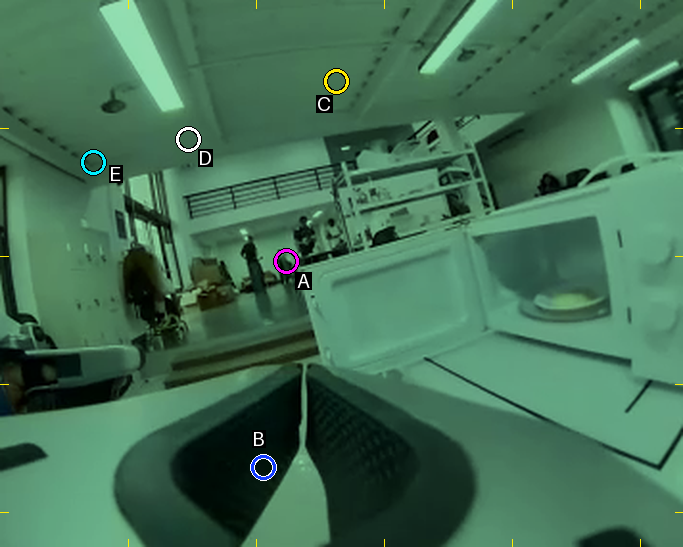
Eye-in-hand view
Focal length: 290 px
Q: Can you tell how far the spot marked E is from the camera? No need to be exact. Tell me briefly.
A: 263cm, roughly.
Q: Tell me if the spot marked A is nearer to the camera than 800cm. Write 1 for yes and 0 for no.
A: 1
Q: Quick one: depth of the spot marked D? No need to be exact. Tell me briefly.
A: Looks like 292cm.
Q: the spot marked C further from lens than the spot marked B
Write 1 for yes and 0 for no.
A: 1
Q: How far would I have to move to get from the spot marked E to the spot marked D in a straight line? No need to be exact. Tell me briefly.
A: Straight line: 132cm.
